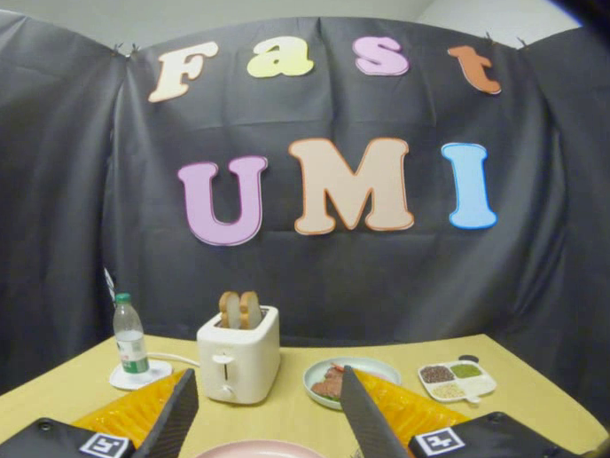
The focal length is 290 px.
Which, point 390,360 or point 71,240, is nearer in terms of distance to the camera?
point 390,360

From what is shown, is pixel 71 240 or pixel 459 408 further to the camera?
pixel 71 240

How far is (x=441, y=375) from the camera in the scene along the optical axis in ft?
1.643

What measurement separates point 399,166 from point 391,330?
567 millimetres

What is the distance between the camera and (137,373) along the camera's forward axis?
456 mm

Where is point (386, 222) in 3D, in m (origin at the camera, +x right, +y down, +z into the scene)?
(0.237, -0.026, 0.825)

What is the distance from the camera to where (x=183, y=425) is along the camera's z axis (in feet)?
0.286

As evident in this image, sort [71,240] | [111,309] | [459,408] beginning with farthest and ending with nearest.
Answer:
[111,309] > [71,240] > [459,408]

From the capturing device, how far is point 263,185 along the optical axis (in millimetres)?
856

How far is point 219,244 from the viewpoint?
0.860 meters

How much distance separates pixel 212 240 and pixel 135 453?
0.848m

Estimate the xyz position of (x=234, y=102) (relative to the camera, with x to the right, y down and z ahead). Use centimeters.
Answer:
(-22.4, -50.1, 88.3)

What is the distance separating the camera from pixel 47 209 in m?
0.660

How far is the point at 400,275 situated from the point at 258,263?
42.5cm

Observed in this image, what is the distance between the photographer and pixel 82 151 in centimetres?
78.6

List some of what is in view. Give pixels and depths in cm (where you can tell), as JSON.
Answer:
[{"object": "water bottle", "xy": [131, 342]}, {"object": "white toaster", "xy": [238, 359], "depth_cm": 42.6}, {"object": "divided white tray", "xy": [457, 376], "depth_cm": 48.7}]

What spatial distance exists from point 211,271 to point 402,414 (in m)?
0.842

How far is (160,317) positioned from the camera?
862 mm
